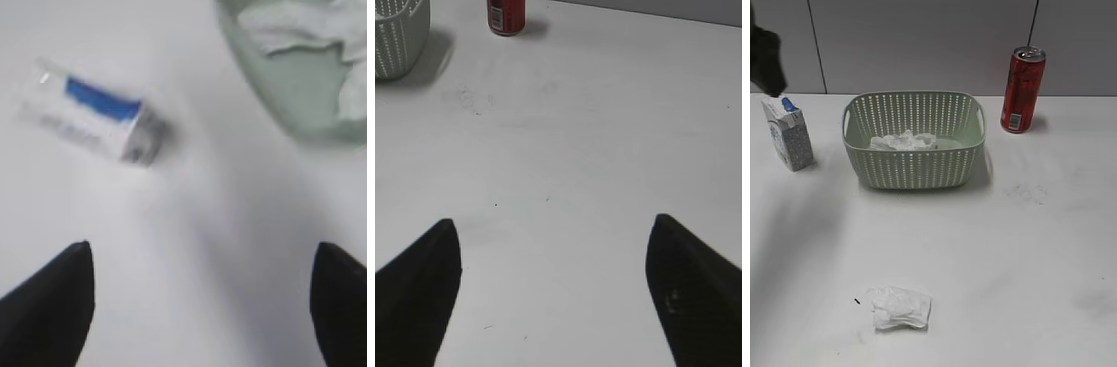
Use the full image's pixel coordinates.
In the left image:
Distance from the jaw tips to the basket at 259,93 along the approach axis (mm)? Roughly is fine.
Roughly 237 millimeters.
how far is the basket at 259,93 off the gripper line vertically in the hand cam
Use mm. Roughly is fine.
Up 4 millimeters.
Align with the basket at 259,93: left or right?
Right.
